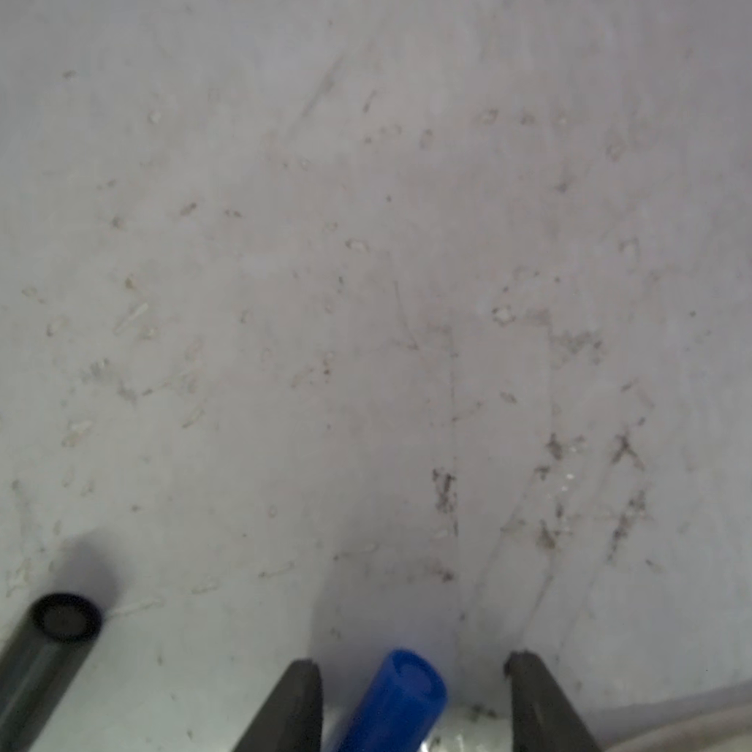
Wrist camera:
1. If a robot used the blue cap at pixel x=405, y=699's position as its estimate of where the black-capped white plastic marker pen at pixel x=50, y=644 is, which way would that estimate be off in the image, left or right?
Right
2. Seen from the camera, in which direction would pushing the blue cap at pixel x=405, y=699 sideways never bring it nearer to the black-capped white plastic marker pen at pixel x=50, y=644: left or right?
Right
